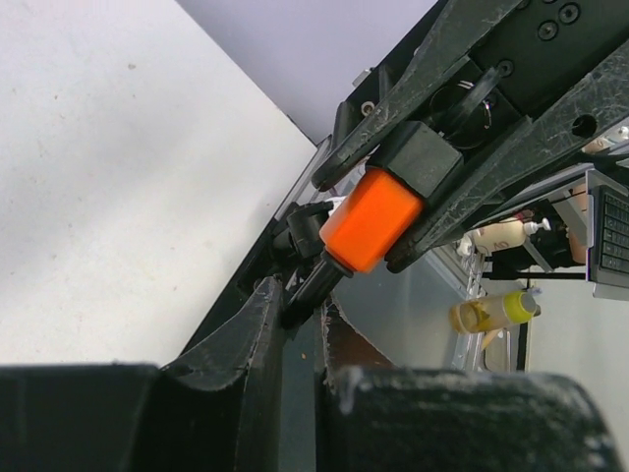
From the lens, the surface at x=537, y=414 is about 31 mm away.
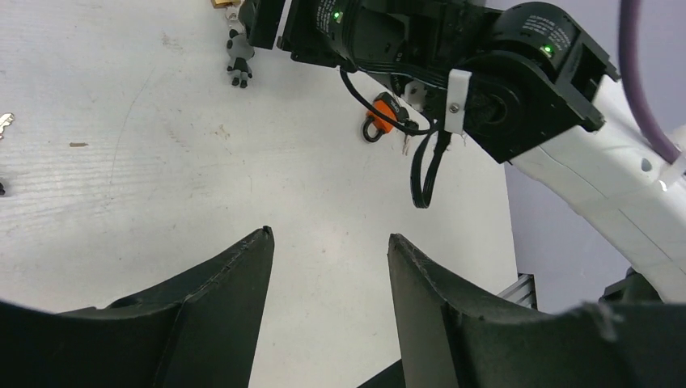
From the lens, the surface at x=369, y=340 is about 483 mm away.
